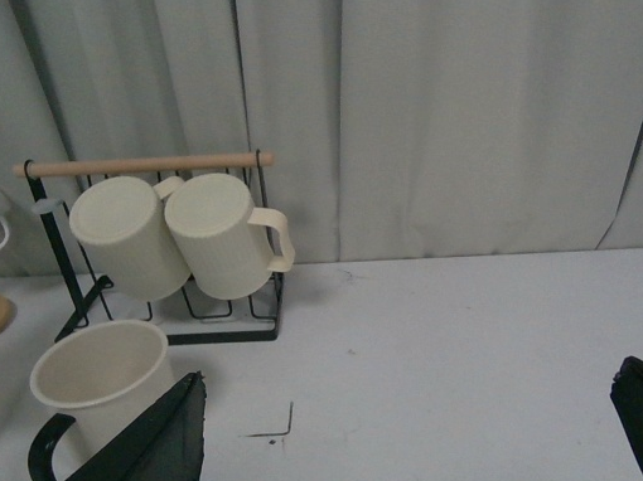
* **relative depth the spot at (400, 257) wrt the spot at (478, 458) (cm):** 27
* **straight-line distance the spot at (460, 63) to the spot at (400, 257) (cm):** 25
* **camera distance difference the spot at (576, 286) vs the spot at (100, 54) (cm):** 10
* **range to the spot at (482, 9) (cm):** 48
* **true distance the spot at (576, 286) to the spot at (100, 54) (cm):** 57
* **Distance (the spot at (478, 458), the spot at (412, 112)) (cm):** 34
